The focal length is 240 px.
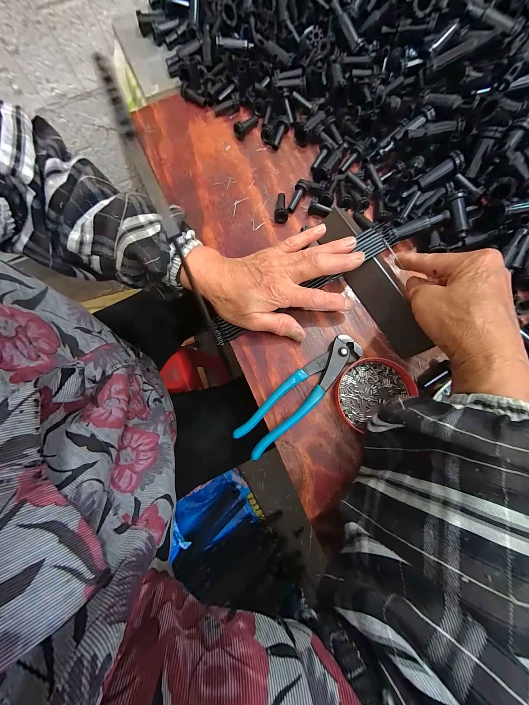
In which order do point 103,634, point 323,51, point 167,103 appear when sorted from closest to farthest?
point 103,634 → point 323,51 → point 167,103

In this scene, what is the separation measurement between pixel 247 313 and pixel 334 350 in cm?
10.4

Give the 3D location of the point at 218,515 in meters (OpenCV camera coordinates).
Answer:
(-0.180, 0.642, 0.934)

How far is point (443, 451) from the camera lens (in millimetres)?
160

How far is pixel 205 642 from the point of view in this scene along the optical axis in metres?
0.123

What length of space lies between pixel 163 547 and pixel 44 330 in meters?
0.188

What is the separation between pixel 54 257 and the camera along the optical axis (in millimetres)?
234

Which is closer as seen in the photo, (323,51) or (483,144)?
(483,144)

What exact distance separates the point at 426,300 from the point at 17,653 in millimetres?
296

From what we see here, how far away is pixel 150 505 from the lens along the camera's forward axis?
6.63 inches

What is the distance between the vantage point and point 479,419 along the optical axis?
0.144m

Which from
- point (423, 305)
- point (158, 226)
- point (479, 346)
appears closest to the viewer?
point (479, 346)

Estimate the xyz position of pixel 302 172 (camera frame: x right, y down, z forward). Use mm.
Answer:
(52, -247, 326)

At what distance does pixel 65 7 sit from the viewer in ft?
1.276

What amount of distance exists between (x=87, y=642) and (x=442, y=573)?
175 mm

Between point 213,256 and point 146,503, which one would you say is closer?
point 146,503

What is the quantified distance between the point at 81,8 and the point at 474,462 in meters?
0.810

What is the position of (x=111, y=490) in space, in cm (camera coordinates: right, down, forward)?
(-11.4, 10.3, 17.8)

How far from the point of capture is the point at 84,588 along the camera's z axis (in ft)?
0.382

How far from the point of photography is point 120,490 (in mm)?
183

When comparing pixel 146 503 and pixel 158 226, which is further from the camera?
pixel 158 226

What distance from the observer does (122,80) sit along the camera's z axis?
417 millimetres

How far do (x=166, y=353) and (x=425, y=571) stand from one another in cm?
52.9
